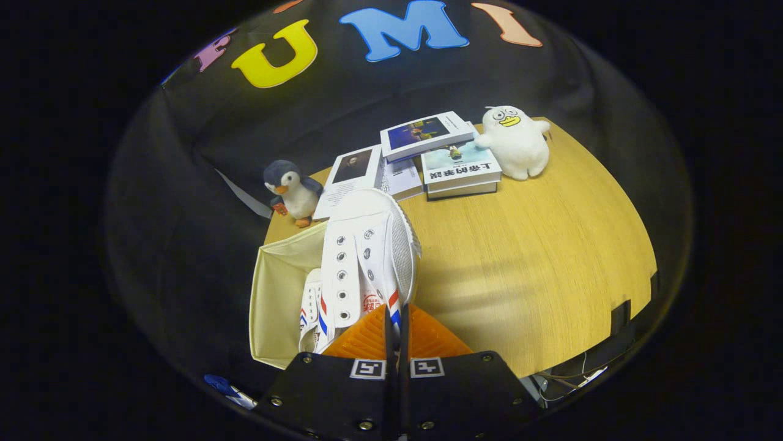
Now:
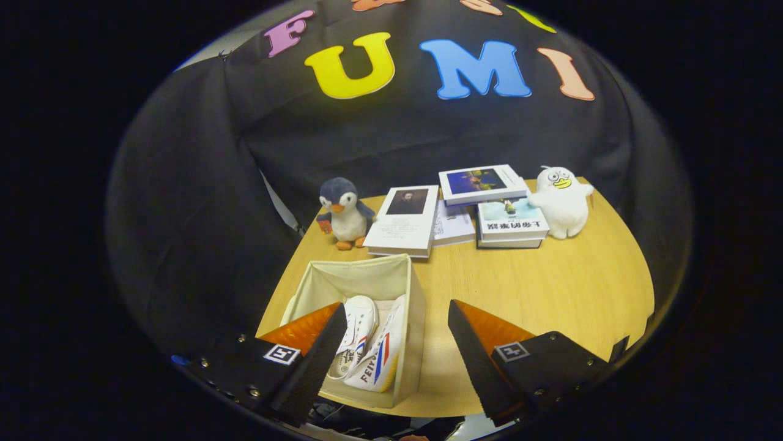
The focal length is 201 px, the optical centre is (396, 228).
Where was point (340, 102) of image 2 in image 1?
[271, 90]
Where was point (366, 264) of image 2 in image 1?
[300, 237]
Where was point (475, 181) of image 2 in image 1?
[416, 132]
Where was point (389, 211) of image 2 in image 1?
[335, 179]
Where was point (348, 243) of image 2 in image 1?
[305, 219]
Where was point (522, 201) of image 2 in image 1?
[469, 145]
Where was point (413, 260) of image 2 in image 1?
hidden
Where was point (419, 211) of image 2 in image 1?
[363, 172]
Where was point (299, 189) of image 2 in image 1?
[259, 179]
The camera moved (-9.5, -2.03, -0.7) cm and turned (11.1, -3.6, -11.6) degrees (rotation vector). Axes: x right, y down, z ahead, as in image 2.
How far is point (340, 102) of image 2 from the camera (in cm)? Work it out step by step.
Match in image 1: (271, 90)
Lens distortion: too large to triangulate
Estimated depth ≈ 58.1 cm
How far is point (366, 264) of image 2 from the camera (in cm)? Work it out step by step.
Match in image 1: (300, 237)
Lens distortion: too large to triangulate
Estimated depth ≈ 31.0 cm
